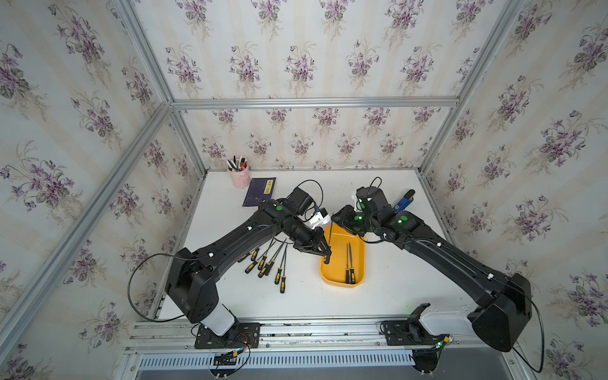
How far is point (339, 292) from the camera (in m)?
0.840
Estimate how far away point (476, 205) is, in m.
0.917
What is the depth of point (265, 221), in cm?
53.9
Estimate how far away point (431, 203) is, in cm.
112.1
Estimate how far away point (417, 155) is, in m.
1.225
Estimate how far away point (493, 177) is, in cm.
83.6
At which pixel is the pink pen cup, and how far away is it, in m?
(239, 169), 1.056 m
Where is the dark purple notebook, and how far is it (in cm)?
(267, 184), 114.4 cm
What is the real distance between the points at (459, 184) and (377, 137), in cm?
41.4
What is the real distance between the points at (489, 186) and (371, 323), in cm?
66.3
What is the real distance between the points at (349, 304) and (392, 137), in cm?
78.8
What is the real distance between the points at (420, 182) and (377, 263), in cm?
55.4
